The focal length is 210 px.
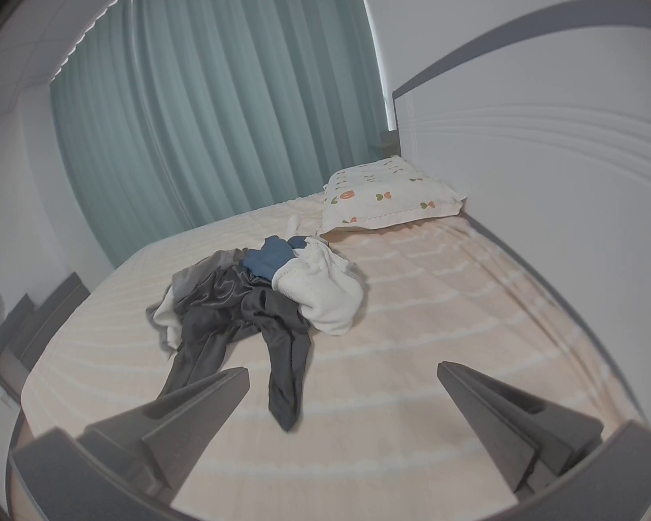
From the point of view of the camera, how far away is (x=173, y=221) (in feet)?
5.400

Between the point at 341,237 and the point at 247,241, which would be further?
the point at 247,241

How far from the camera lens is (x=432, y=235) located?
49.4 centimetres

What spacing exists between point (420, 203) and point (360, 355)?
45.5 centimetres

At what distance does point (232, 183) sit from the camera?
1.475 metres

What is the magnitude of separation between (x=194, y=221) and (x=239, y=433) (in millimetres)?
1846

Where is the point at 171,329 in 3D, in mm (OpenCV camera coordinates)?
(-324, 140, 363)

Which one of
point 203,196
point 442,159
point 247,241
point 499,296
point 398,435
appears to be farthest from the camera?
point 203,196

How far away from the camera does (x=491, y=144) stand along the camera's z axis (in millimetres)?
316

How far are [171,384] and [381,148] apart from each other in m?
1.344

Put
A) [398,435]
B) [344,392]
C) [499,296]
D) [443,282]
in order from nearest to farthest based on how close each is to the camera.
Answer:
1. [398,435]
2. [344,392]
3. [499,296]
4. [443,282]

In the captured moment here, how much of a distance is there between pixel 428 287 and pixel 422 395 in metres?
0.204

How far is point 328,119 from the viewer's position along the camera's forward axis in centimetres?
123.3

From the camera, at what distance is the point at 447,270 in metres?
0.378

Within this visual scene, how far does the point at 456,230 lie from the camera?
1.542 feet

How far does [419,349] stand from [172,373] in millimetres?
436

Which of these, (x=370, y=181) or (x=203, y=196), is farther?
(x=203, y=196)

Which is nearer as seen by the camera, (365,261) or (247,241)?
(365,261)

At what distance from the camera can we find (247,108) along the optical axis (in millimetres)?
1175

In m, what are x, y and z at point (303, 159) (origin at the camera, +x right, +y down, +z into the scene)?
(-0.156, -0.705, 1.373)

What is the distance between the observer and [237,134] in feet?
4.179

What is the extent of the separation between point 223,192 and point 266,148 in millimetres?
494

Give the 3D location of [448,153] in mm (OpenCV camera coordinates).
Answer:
(356, -315, 505)
